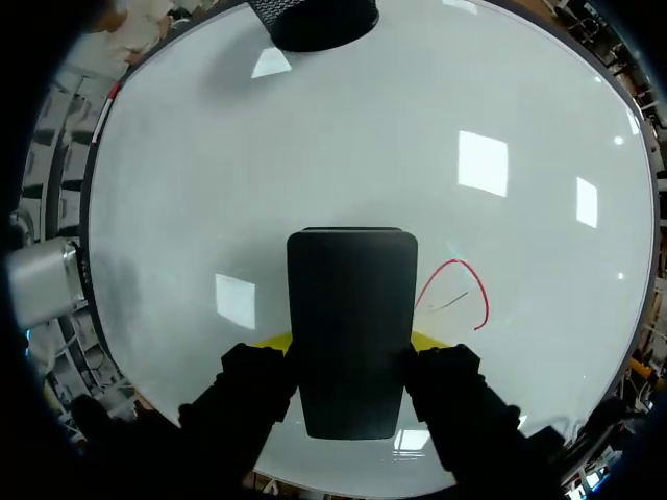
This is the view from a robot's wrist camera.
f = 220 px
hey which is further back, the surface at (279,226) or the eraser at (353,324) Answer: I think the surface at (279,226).
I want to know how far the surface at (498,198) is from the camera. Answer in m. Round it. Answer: 0.09 meters or so.
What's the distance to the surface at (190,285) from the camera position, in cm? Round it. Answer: Somewhere near 13 centimeters.
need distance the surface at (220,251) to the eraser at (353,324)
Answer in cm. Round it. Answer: Straight line: 10 centimeters.
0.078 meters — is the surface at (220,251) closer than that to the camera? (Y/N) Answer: N
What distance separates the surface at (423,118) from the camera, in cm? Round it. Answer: 10 centimeters from the camera.
